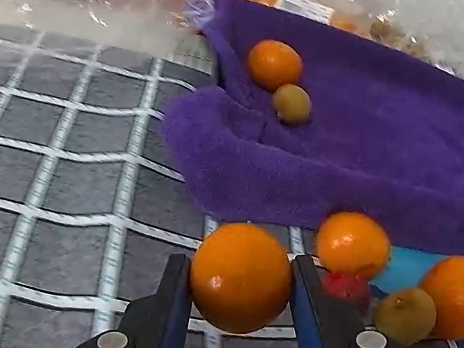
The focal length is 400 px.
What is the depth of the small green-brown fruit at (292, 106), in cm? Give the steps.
Physical size ≈ 2.6 cm
Edge pixels: (285, 85), (299, 124)
Size in the image = sqrt((299 - 285)^2 + (124 - 85)^2) = 41 px
Distance from the camera = focal length * physical size / size in the image = 400 * 2.6 / 41 = 25.4 cm
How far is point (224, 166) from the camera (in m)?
0.170
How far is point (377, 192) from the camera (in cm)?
18.2
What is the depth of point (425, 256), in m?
0.208
